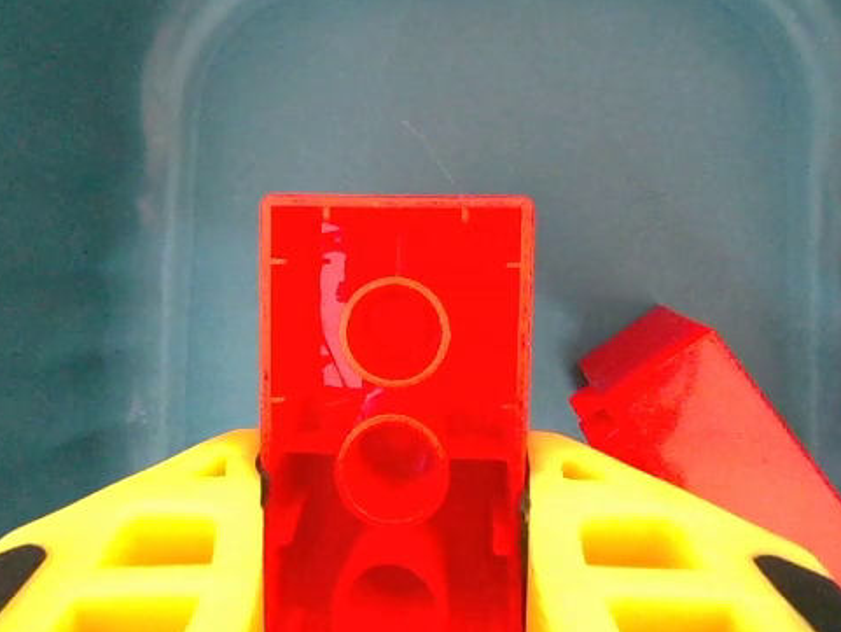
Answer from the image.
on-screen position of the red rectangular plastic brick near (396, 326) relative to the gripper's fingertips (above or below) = above
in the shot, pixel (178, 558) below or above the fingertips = below
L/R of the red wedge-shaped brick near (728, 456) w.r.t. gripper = right
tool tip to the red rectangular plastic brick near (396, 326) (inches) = 1.2
